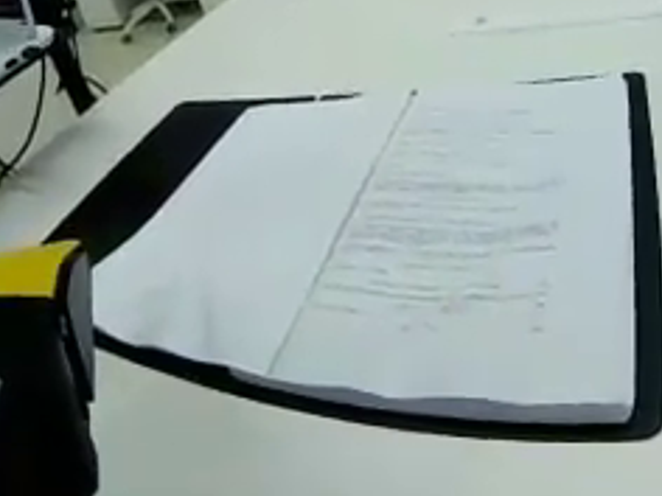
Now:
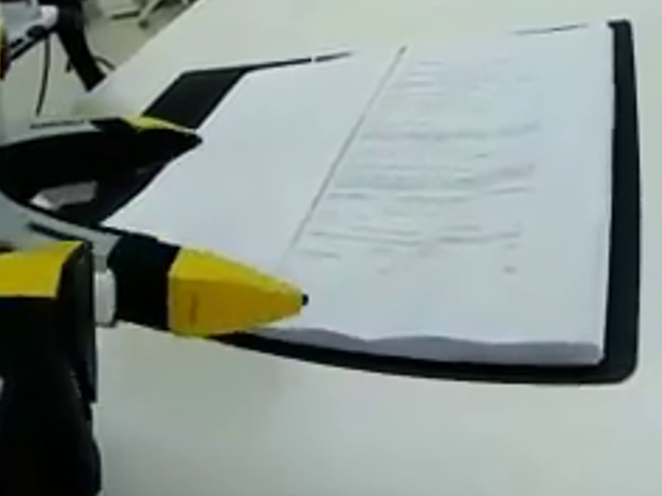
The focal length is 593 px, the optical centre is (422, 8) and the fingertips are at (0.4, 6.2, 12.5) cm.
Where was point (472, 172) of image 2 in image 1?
[493, 227]
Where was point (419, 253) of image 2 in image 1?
[442, 310]
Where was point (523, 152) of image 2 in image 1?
[544, 208]
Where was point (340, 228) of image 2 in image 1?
[358, 282]
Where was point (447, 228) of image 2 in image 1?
[470, 285]
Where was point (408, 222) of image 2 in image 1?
[429, 277]
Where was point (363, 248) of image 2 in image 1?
[383, 303]
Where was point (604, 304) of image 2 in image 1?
[632, 364]
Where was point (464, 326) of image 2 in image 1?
[492, 386]
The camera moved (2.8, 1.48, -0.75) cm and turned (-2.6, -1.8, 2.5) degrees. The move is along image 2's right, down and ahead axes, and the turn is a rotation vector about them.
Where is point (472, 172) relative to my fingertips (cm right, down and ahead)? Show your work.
Same point in image 1: (493, 227)
Lens distortion: small
Without the rotation = (493, 227) rotated by (2.6, 1.8, -2.5) degrees = (520, 194)
Shift in x = 520 - 472 = 48 px
Pixels from centre = 520 - 422 = 98 px
Depth = (focal length * move right - pixels from centre * move ahead) / shift = (593 * 2.8 - 98 * (-0.75)) / 48 = (1660.4 - (-73.5)) / 48 = 1733.9 / 48 = 36.1 cm
Right of the camera ~ 3.2 cm
Down from the camera ~ 10.2 cm
Offset = (right, down, depth) - fingertips = (3.2, 10.2, 36.1) - (0.4, 6.2, 12.5) = (2.8, 4.0, 23.6) cm
Would the fingertips close on that exact spot? no
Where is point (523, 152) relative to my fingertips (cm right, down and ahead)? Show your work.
Same point in image 1: (544, 208)
Lens distortion: too large to triangulate
Estimated depth ~ 35.3 cm
Right of the camera ~ 6.2 cm
Down from the camera ~ 8.8 cm
Offset = (right, down, depth) - fingertips = (6.2, 8.8, 35.3) - (0.4, 6.2, 12.5) = (5.8, 2.6, 22.8) cm
Would the fingertips close on that exact spot? no
